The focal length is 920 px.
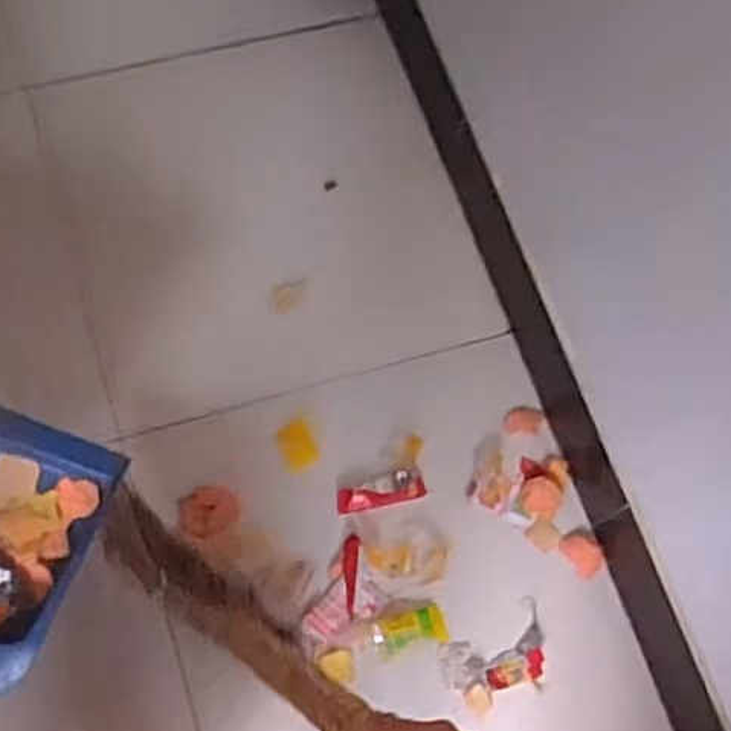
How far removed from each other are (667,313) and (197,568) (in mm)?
598

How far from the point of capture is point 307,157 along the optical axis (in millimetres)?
1542

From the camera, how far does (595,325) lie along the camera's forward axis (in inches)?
46.93

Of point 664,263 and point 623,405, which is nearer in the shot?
point 664,263

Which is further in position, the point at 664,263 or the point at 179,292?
the point at 179,292

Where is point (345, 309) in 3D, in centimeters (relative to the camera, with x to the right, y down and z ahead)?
(-3.1, -8.2, 138.9)

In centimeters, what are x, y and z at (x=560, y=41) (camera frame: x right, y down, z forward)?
(23.5, -39.0, 118.4)

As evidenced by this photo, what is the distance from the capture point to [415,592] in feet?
4.069

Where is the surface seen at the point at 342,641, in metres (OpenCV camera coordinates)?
(-0.030, 0.367, 1.202)

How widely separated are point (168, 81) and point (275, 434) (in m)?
0.677

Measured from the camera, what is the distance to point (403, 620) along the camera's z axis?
1.224 meters

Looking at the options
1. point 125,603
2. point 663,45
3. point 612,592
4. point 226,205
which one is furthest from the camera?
point 226,205

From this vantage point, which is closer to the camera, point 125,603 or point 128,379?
point 125,603

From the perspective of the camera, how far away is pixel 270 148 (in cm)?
155.2

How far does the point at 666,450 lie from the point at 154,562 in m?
0.598

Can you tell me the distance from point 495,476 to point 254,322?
16.51 inches

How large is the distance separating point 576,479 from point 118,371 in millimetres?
677

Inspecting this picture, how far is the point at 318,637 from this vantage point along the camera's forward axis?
1.199 m

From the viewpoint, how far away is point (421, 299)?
138.8 cm

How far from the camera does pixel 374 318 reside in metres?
1.377

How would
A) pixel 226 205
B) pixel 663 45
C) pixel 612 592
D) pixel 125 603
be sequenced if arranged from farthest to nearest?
1. pixel 226 205
2. pixel 612 592
3. pixel 125 603
4. pixel 663 45

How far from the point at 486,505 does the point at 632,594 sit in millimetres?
229

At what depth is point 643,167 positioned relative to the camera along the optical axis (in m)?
1.069
